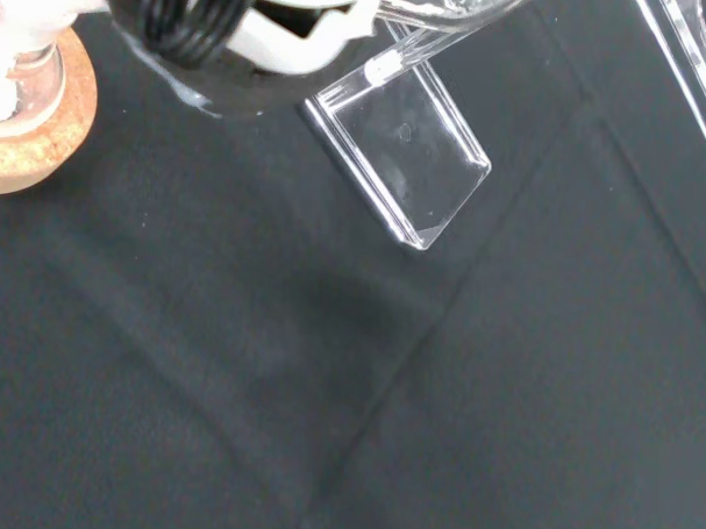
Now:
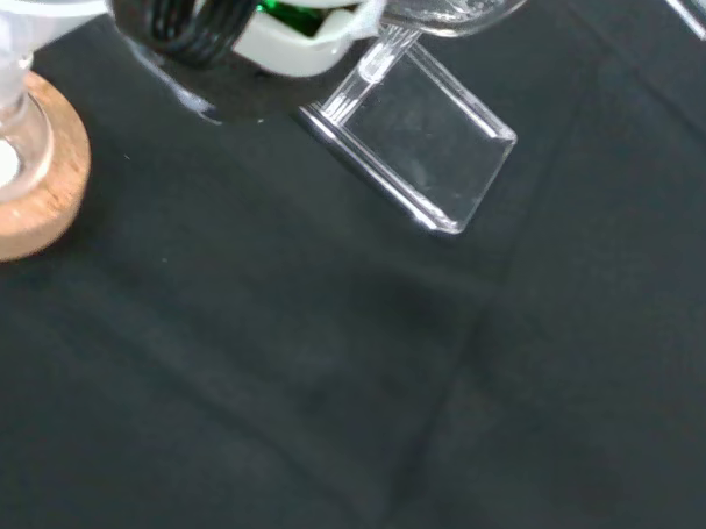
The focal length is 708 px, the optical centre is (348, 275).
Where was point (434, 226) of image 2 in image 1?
[403, 238]
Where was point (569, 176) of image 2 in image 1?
[529, 213]
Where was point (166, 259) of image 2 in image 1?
[147, 225]
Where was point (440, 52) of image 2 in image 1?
[443, 67]
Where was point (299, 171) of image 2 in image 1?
[290, 159]
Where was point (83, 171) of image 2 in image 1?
[87, 123]
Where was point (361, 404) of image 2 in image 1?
[305, 401]
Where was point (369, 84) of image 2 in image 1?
[371, 86]
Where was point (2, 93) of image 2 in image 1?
[33, 42]
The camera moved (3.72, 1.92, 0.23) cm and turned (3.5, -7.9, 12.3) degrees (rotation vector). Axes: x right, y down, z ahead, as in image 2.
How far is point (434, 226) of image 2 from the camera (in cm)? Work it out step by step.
In image 1: (403, 238)
Lens distortion: small
Corrected for the turn = (403, 238) rotated by (-3.5, 7.9, -12.3) degrees = (497, 259)
Parallax in x = 497 - 434 = 63 px
Pixels from centre = 497 - 348 = 149 px
Depth = (focal length * move right - pixels from centre * move ahead) / parallax = (708 * 3.72 - 149 * 0.23) / 63 = (2633.76 - 34.27) / 63 = 2599.49 / 63 = 41.3 cm
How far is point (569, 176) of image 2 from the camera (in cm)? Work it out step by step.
In image 1: (529, 213)
Lens distortion: small
Corrected for the turn = (529, 213) rotated by (-3.5, 7.9, -12.3) degrees = (622, 205)
Parallax in x = 622 - 569 = 53 px
Pixels from centre = 622 - 348 = 274 px
Depth = (focal length * move right - pixels from centre * move ahead) / parallax = (708 * 3.72 - 274 * 0.23) / 53 = (2633.76 - 63.02) / 53 = 2570.74 / 53 = 48.5 cm
